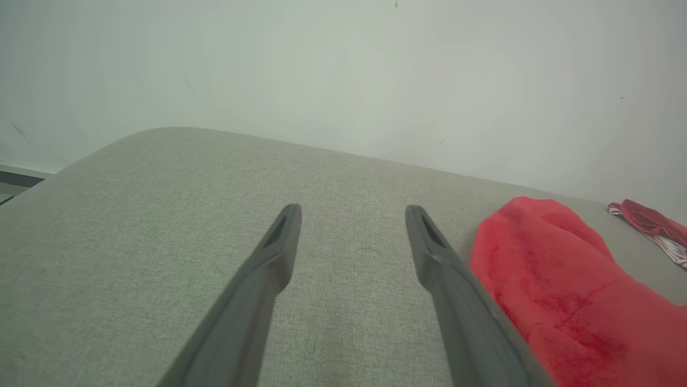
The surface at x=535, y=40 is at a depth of 51.0 cm.
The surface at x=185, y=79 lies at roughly 55.5 cm from the camera.
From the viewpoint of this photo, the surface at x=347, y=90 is 56.7 cm away.
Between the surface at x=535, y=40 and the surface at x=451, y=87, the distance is 18.4 cm.
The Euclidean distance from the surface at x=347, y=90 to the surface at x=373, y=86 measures 5.7 cm.
